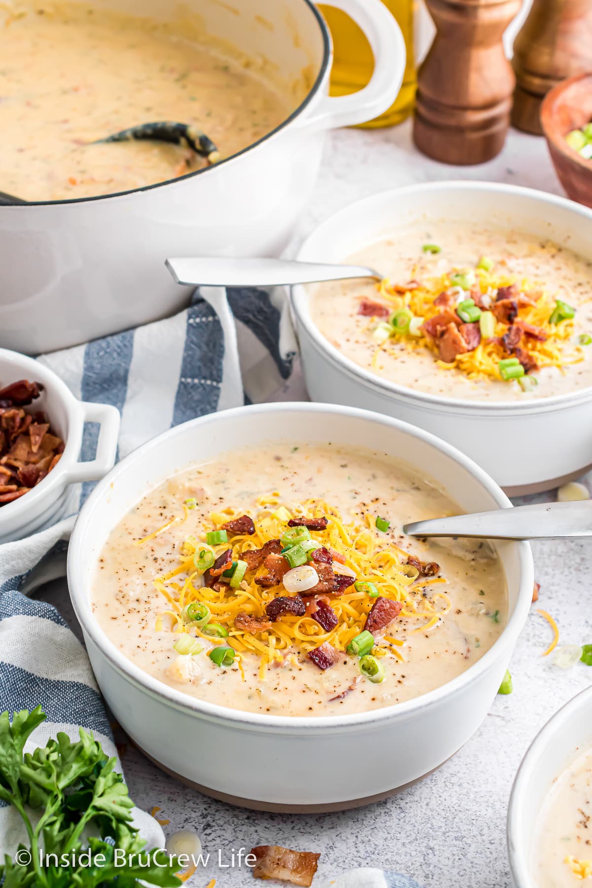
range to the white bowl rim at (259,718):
49.2 cm.
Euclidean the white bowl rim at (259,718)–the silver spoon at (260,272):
25.5 cm.
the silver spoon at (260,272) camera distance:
68.3 cm.
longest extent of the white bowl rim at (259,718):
16.0 cm.
